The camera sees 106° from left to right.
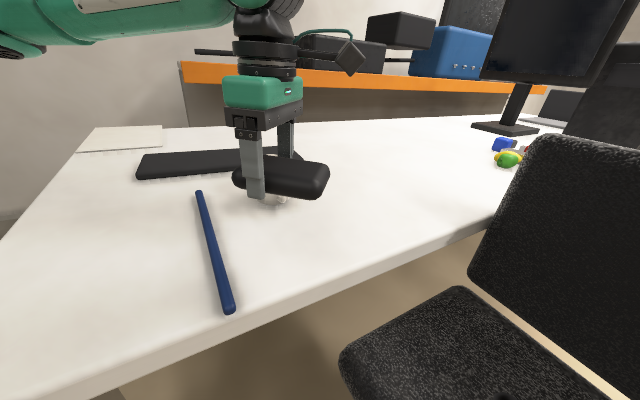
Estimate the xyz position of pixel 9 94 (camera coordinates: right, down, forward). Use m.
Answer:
(-1.603, -0.545, 1.252)

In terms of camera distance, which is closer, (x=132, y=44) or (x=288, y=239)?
(x=288, y=239)

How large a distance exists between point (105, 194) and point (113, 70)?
1348 millimetres

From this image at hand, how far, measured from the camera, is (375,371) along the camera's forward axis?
461 millimetres

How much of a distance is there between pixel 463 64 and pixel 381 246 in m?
2.169

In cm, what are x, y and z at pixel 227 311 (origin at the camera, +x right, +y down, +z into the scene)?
(-11.3, 13.6, 29.5)

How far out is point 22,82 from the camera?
1254 mm

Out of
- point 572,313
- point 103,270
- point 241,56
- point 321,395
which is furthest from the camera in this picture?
point 321,395

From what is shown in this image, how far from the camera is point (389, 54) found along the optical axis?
7.326ft

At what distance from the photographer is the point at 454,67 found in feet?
6.174

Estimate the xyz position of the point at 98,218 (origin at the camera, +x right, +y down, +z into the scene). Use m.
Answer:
(-0.414, 0.035, 0.454)

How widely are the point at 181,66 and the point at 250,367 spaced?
1.291 m

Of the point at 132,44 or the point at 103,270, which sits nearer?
the point at 103,270

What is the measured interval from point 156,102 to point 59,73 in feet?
1.429

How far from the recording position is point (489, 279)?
59.2 cm

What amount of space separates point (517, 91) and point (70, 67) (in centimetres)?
248.5

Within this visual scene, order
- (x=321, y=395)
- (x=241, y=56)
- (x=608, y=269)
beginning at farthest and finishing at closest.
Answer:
(x=321, y=395) > (x=608, y=269) > (x=241, y=56)

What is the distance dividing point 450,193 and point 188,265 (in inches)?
25.14

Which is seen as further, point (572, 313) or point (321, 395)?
point (321, 395)

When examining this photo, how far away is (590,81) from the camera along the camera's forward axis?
1.163 metres

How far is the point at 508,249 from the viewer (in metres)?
0.543

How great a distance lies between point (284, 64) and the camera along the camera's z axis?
24.8 cm

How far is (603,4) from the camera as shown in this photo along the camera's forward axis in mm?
1078
